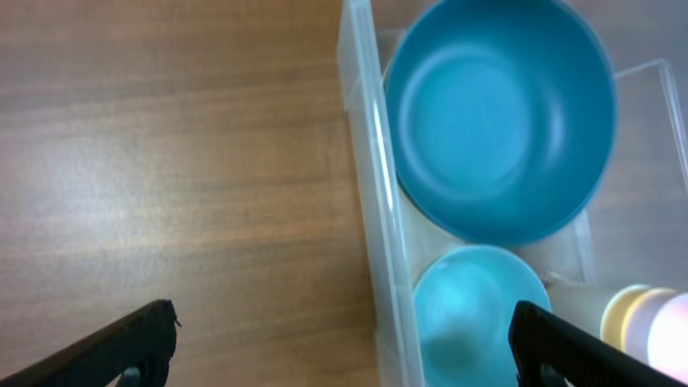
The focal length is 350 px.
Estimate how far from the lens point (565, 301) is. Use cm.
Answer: Close to 30.3 centimetres.
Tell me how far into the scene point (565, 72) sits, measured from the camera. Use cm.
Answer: Estimated at 29.7 centimetres.
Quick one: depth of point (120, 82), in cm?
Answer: The depth is 29.8 centimetres.
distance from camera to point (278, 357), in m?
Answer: The camera is 0.296 metres from point (278, 357).
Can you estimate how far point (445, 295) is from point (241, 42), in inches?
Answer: About 11.5 inches.
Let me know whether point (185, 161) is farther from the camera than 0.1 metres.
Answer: Yes
